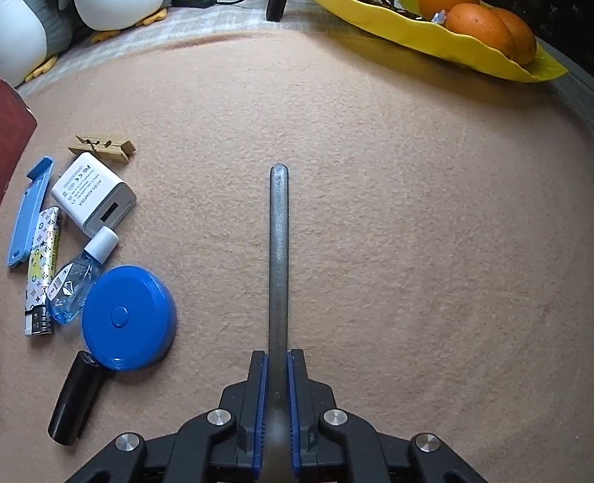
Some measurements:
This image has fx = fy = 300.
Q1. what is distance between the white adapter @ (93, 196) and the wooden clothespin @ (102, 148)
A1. approximately 2.0 in

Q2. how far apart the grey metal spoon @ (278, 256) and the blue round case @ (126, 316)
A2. approximately 3.0 in

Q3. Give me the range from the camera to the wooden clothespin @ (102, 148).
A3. approximately 6.2 in

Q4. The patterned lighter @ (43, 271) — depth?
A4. approximately 5.0 in

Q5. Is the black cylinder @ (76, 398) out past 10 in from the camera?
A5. no

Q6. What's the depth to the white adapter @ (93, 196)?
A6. approximately 5.1 in

